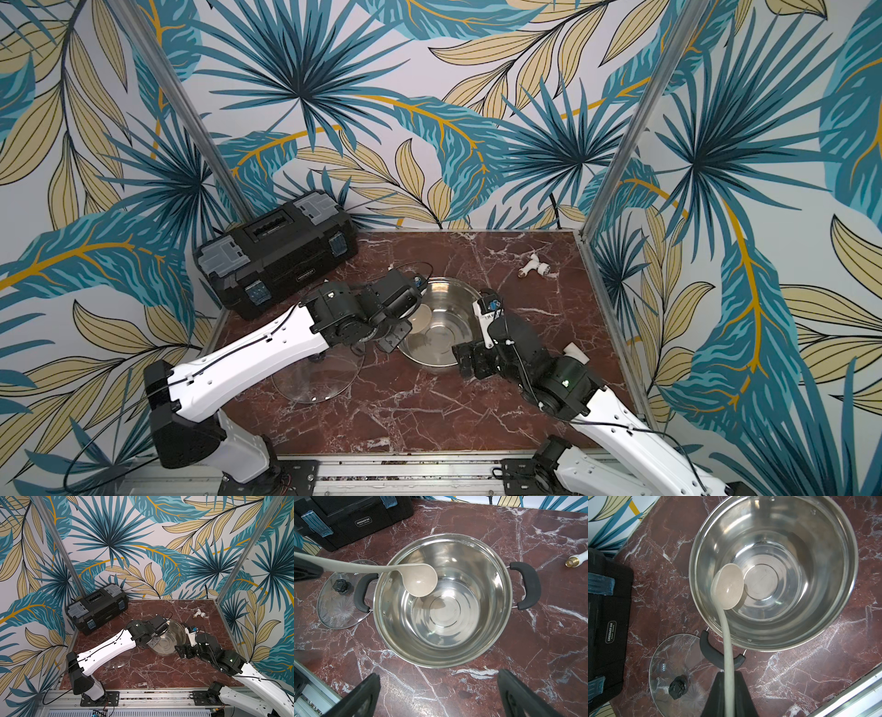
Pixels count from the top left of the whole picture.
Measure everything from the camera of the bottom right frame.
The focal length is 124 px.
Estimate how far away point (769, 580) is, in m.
0.310
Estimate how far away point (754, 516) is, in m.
0.245
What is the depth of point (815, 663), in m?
0.280
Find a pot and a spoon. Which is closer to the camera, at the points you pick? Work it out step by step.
Pot: pixel (829, 587), depth: about 20.6 cm
Spoon: pixel (728, 586), depth: about 25.6 cm
Depths: 20.6 < 25.6
Closer: pot
